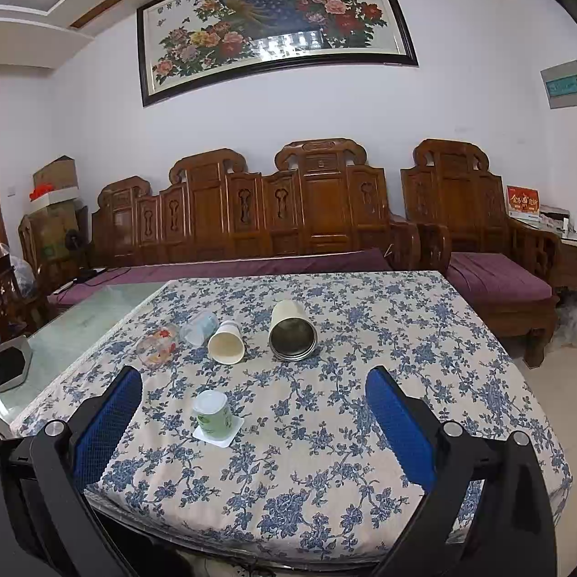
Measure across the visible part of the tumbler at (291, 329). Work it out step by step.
Actual size ≈ 9.3 cm
Edge pixels: (268, 343), (309, 320)
Apparent size = sqrt((309 - 268)^2 + (343 - 320)^2) = 47 px
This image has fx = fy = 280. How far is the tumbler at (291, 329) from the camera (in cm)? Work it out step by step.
Distance = focal length * actual size / apparent size = 280 * 9.3 / 47 = 55.4 cm
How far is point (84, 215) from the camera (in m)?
2.01
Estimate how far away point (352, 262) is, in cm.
129.9
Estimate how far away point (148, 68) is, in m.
1.41
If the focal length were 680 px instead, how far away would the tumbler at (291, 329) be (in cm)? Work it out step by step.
Distance = focal length * actual size / apparent size = 680 * 9.3 / 47 = 134.6 cm
